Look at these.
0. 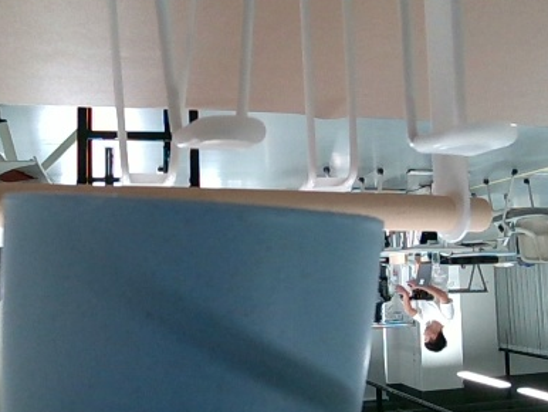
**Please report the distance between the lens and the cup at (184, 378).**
approx. 8.7 cm

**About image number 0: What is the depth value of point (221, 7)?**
approx. 39.0 cm

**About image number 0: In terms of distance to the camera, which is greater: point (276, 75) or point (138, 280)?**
point (276, 75)

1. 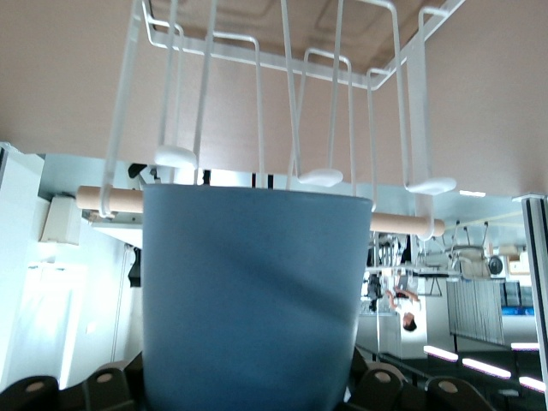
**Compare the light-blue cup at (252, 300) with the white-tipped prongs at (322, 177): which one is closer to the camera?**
the light-blue cup

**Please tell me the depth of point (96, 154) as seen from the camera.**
approx. 58.9 cm

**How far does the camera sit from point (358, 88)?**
approx. 35.8 cm

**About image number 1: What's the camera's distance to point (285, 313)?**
approx. 9.0 cm

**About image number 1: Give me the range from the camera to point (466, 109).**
approx. 40.4 cm

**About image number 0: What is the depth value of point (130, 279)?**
approx. 8.6 cm

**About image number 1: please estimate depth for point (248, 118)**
approx. 44.0 cm

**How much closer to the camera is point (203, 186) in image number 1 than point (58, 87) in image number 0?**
43.8 cm

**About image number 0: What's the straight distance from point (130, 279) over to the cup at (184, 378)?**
approx. 1.8 cm

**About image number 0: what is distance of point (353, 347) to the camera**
approx. 10.3 cm

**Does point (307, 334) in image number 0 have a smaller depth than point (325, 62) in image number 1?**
yes

